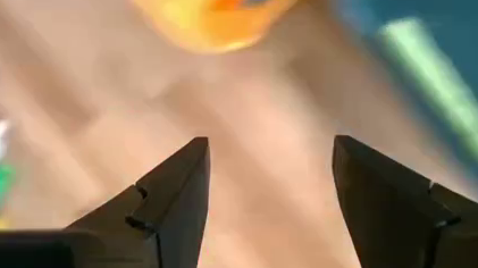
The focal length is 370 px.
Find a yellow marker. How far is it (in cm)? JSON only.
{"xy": [427, 64], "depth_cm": 24.7}
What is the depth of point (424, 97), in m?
0.256
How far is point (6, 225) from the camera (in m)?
0.324
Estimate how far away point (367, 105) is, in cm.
27.0
